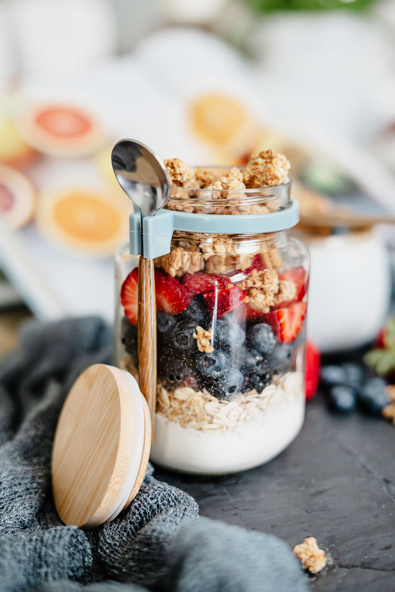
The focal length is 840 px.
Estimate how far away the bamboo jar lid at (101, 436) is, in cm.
32.5
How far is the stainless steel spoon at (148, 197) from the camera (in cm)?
32.2
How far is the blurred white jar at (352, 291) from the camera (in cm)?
45.2
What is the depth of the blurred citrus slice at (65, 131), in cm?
59.9
